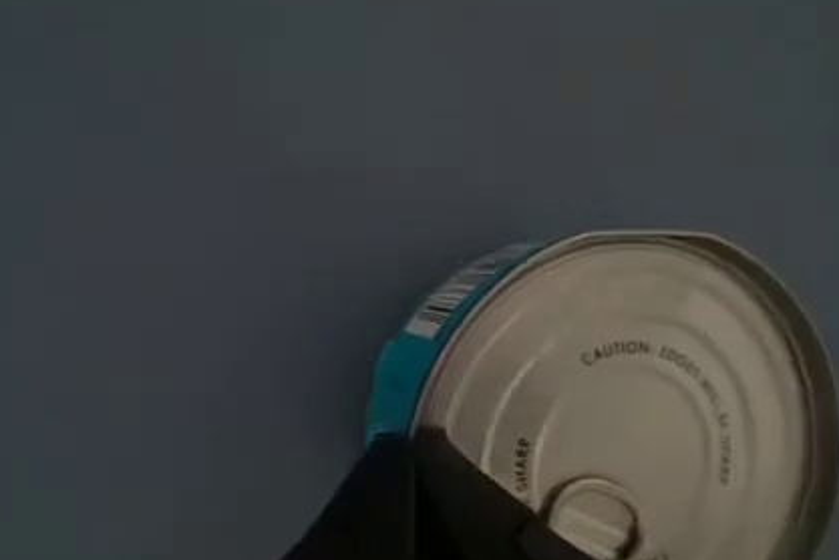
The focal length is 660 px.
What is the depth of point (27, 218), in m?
0.149
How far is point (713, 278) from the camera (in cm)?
12.1
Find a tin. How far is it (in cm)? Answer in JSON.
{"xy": [608, 359], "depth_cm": 12.0}
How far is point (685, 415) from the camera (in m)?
0.123
